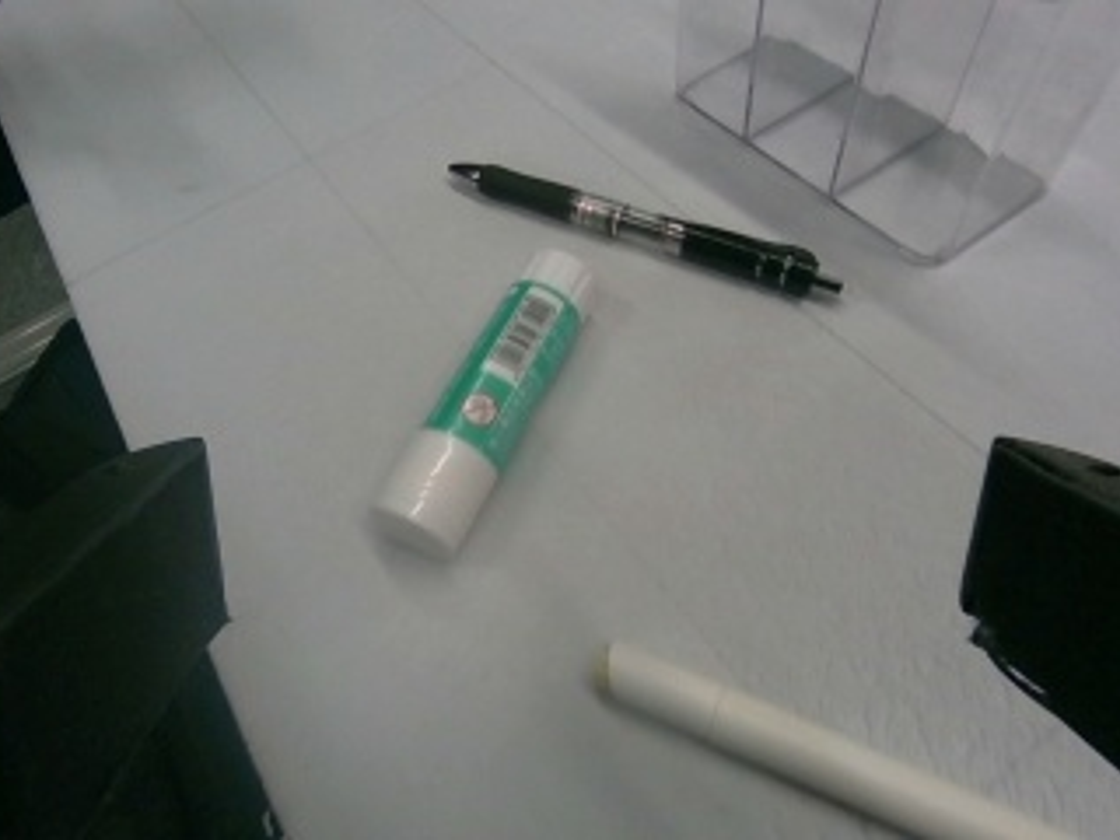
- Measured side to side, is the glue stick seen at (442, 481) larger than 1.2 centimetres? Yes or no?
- Yes
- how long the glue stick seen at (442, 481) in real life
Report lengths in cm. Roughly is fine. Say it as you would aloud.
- Ten centimetres
